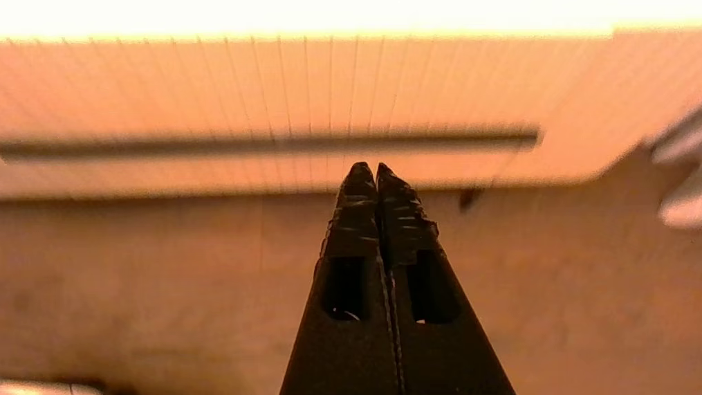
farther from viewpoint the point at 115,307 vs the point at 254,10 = point at 115,307
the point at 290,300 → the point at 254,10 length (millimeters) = 464
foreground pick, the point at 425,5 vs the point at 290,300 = point at 425,5
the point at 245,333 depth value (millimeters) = 672
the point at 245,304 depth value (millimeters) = 690
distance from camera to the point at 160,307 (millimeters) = 689
